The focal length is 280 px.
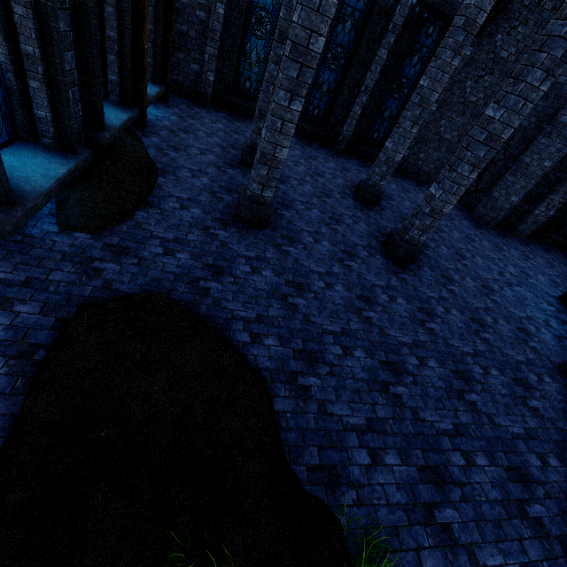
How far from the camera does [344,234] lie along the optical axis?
24.3 feet

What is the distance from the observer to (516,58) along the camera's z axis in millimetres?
11070

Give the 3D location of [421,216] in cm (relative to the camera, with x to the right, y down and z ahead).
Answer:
(321, -156, 661)

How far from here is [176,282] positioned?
436 centimetres

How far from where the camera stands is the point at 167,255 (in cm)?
470

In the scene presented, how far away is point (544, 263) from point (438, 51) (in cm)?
953

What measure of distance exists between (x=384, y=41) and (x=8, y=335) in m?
13.7

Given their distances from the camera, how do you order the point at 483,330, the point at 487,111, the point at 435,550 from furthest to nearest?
1. the point at 483,330
2. the point at 487,111
3. the point at 435,550

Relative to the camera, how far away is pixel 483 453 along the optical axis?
404 centimetres

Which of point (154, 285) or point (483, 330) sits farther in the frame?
point (483, 330)

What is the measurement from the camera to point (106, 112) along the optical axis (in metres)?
6.23

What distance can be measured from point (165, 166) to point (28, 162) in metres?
2.96

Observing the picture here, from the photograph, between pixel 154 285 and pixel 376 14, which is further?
pixel 376 14

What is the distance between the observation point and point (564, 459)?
4477 millimetres

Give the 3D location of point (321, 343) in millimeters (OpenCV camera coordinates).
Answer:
(595, 944, 4477)

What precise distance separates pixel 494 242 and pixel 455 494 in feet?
36.0

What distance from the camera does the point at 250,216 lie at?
601 centimetres

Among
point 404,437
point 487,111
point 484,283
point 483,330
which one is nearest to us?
point 404,437

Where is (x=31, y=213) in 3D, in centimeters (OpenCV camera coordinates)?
(-331, -91, 373)

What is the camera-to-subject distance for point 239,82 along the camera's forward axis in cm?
1131

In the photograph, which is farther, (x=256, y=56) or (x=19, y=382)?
(x=256, y=56)

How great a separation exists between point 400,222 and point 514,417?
628cm

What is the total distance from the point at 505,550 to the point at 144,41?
1082cm
